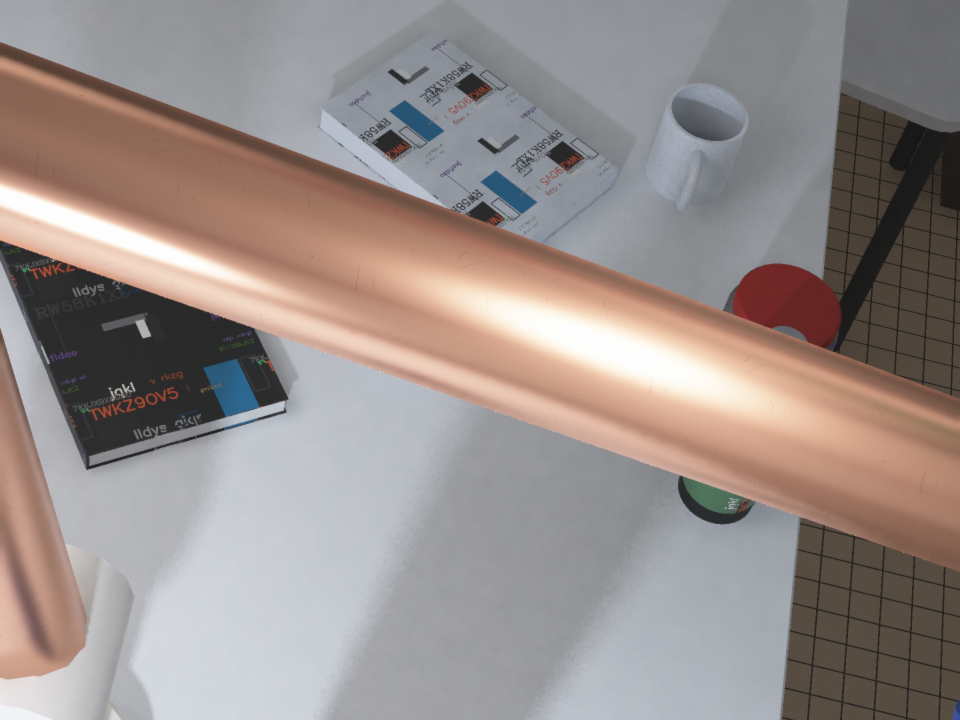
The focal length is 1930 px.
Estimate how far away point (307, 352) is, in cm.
145.0
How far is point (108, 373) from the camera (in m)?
1.387
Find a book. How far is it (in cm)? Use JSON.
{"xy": [466, 142], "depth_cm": 157.2}
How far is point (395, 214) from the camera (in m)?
0.759
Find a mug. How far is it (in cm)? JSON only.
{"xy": [690, 157], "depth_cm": 156.1}
